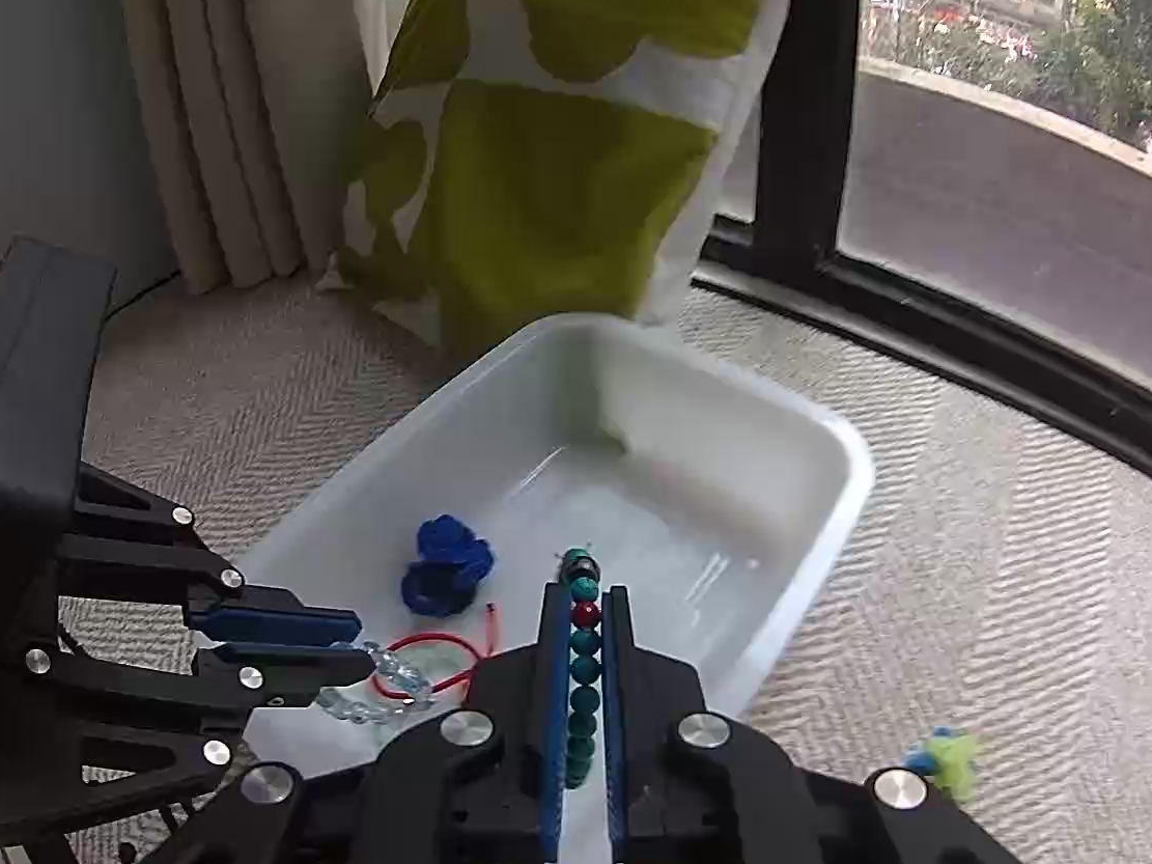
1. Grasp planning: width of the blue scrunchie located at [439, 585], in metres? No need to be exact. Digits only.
0.03
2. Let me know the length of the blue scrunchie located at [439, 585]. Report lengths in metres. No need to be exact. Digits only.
0.05
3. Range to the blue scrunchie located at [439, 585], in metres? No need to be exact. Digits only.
0.30
